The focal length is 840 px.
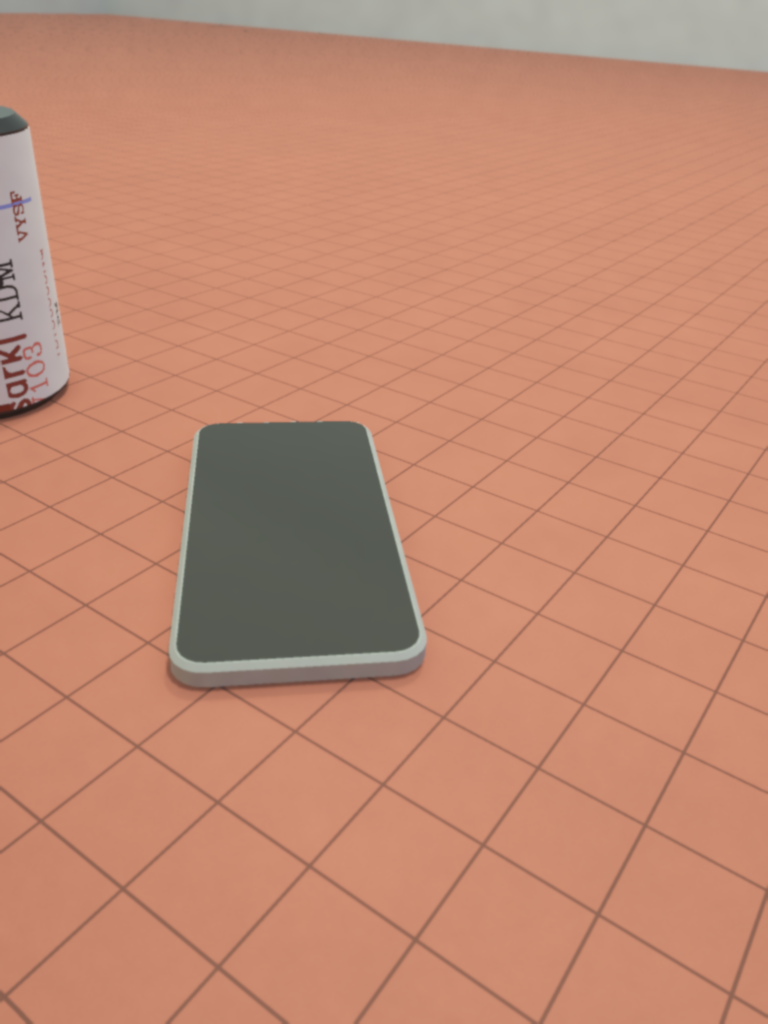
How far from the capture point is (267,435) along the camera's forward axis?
1.053 feet

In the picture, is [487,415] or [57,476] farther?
[487,415]

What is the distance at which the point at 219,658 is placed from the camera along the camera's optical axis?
214 mm

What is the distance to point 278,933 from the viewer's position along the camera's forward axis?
161 millimetres

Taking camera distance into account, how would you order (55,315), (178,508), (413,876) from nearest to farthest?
(413,876), (178,508), (55,315)

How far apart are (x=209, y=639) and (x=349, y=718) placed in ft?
0.140

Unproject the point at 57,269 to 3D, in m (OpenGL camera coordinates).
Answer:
(-0.201, 0.150, -0.515)

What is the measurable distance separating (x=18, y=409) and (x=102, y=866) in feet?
0.728

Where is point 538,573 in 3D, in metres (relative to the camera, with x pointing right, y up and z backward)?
(0.049, -0.020, -0.266)

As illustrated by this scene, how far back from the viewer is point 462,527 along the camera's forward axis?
0.287 m

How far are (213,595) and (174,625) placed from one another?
0.050 ft

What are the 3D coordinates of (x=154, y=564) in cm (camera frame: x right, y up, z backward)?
(-7.2, -1.6, -26.1)

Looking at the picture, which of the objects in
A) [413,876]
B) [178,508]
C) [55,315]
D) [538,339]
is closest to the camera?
[413,876]

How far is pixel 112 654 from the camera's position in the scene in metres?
0.225

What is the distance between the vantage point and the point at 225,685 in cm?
21.5

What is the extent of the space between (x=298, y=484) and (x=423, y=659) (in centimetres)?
9.0

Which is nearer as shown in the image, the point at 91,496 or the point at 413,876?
the point at 413,876

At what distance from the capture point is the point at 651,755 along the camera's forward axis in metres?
0.204

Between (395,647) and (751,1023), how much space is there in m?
0.110

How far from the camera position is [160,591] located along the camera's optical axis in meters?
0.250

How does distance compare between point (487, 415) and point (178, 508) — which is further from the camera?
point (487, 415)

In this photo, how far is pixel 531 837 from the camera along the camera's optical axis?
0.182 metres

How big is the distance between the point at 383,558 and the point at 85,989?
138 mm
